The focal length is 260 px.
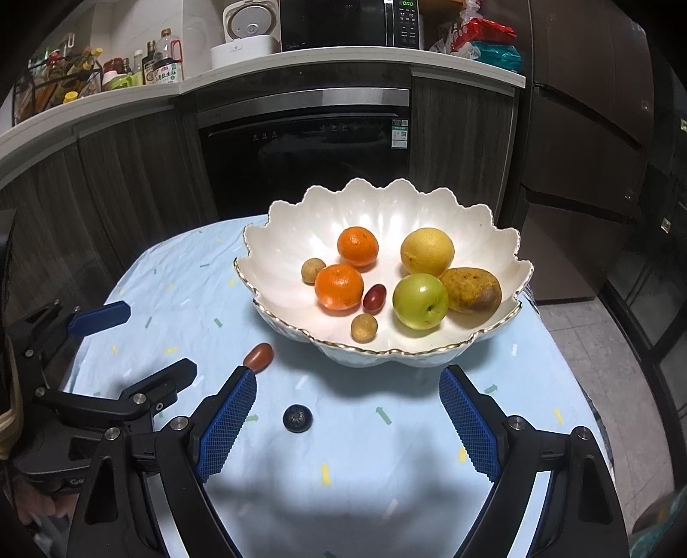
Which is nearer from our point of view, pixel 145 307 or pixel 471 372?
pixel 471 372

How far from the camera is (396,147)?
2.093 feet

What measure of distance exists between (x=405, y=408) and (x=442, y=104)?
727mm

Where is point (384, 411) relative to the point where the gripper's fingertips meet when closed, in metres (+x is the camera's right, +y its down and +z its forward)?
(0.026, 0.051, 0.054)

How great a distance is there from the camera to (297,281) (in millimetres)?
279

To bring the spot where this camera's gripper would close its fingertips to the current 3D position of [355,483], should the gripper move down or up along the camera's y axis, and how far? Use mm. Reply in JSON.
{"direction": "down", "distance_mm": 88}

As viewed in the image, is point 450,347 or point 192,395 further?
point 192,395

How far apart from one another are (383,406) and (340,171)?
0.662 metres

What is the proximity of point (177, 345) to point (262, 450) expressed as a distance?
0.476ft

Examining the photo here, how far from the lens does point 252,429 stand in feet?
0.567

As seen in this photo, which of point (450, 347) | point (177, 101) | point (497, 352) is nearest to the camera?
point (450, 347)

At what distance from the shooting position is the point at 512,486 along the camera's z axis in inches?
1.70

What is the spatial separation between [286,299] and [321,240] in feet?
0.378

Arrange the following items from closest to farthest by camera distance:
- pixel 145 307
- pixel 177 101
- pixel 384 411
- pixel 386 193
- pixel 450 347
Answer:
pixel 450 347, pixel 384 411, pixel 145 307, pixel 386 193, pixel 177 101

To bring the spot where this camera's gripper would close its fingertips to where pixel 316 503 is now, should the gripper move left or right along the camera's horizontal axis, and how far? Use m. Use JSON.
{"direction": "left", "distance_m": 0.021}

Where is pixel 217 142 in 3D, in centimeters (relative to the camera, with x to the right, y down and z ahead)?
(-37.2, -43.5, 59.6)

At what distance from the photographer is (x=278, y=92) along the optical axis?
517mm

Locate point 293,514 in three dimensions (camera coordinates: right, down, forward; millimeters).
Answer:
(-35, 143, 125)

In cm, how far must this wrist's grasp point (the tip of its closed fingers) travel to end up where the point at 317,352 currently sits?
10.2

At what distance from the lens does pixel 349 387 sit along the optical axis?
0.200 meters

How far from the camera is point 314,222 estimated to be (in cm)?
33.0

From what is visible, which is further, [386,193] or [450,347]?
[386,193]

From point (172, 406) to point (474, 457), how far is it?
229 millimetres

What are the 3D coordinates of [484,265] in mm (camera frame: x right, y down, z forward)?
(150, -32, 261)

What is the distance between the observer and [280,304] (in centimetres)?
23.4

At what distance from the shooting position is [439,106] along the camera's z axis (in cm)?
54.6

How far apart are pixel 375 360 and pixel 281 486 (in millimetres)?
110
